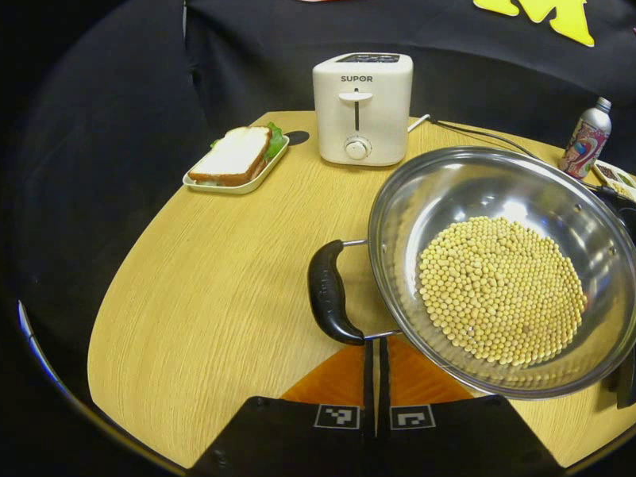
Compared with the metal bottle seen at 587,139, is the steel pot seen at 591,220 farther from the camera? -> No.
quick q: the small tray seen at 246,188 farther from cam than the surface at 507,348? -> Yes.
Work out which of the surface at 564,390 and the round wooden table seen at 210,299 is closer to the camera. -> Of the surface at 564,390 and the round wooden table seen at 210,299, the shallower in depth is the surface at 564,390.
